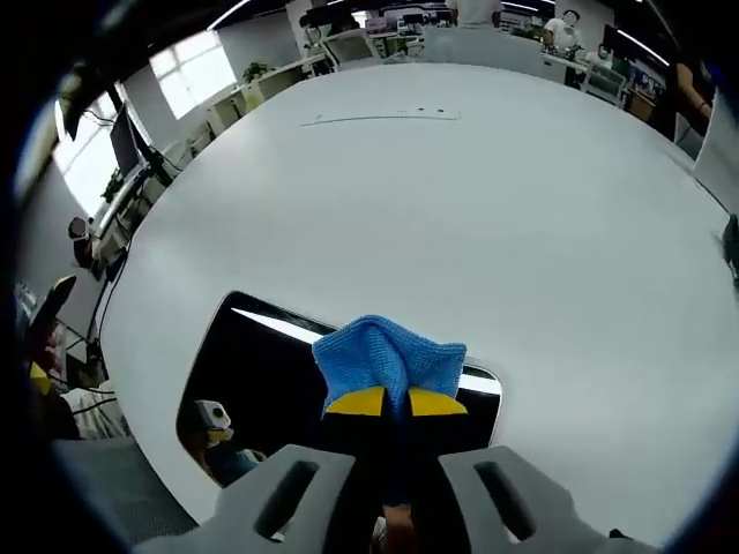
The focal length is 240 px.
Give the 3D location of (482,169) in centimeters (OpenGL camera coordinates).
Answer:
(10.5, 11.9, -22.2)

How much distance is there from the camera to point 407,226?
0.195m

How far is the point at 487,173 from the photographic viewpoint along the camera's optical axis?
217mm

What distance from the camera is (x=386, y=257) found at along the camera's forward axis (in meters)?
0.182

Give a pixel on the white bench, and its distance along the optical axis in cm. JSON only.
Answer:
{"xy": [462, 197], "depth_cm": 20.3}

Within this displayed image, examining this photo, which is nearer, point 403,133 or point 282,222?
point 282,222

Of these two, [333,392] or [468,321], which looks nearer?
[333,392]

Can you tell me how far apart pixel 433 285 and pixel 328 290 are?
0.249ft

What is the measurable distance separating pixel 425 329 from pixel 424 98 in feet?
1.434

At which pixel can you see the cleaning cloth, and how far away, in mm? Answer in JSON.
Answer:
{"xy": [390, 352], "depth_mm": 103}

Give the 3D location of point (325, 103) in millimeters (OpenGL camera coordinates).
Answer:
(-134, 414, -441)

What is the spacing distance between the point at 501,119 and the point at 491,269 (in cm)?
29.9

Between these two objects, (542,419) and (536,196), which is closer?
(542,419)

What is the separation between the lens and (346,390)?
4.24 inches

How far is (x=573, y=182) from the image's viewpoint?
197 millimetres

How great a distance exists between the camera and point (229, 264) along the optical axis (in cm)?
21.3

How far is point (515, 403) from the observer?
0.377ft

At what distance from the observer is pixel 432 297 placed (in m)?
0.160

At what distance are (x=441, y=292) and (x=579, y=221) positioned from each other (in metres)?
0.162

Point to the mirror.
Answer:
(266, 382)
